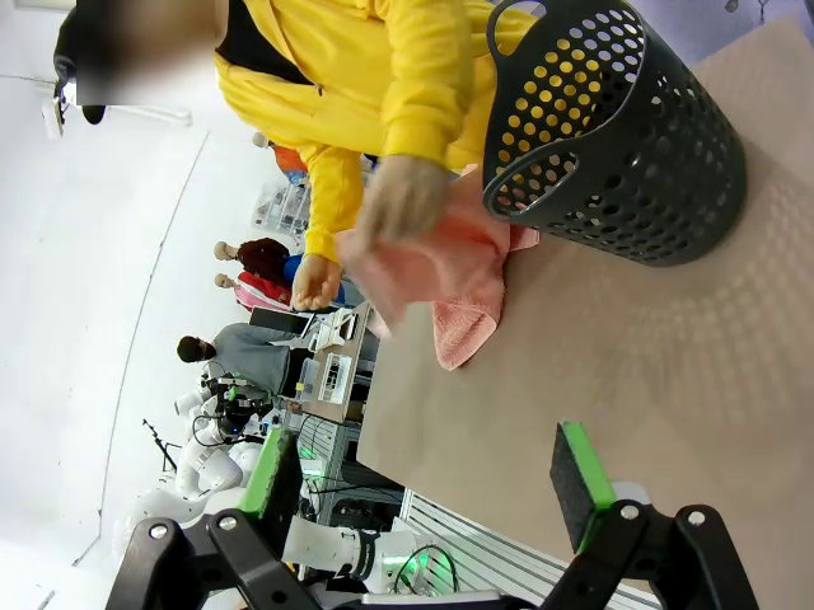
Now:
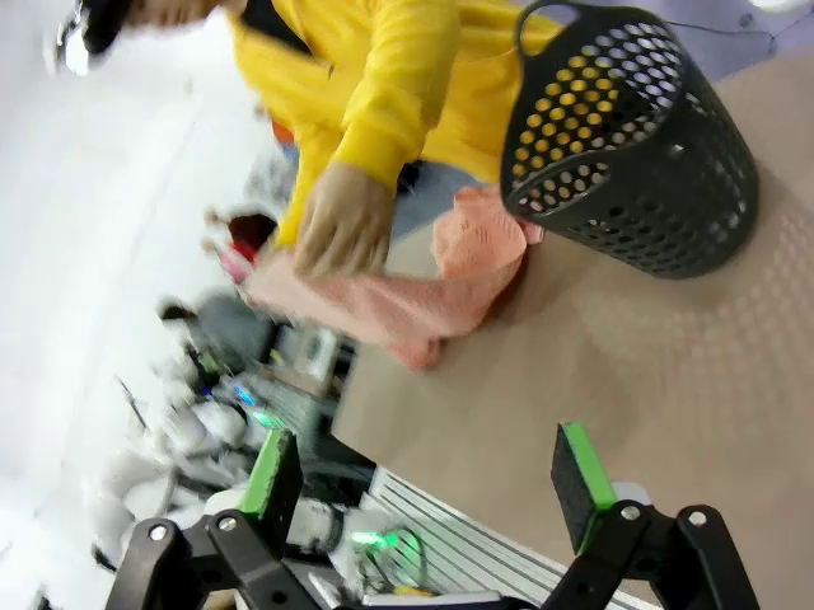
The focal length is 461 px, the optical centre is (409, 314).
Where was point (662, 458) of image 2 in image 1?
[671, 449]
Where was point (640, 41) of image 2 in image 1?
[612, 29]
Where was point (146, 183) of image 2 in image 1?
[155, 221]
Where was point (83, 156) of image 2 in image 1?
[89, 199]
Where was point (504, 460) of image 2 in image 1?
[517, 466]
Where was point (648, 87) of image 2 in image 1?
[626, 75]
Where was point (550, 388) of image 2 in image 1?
[556, 389]
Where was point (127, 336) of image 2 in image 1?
[148, 373]
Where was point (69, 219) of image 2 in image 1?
[81, 262]
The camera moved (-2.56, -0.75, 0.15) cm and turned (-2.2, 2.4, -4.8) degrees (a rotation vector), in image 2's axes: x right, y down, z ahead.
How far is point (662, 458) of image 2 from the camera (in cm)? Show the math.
Same point in image 1: (671, 449)
Lens distortion: too large to triangulate
Depth ≈ 39.3 cm
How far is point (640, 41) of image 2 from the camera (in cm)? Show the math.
Same point in image 1: (612, 29)
Lens distortion: too large to triangulate
Depth ≈ 36.7 cm
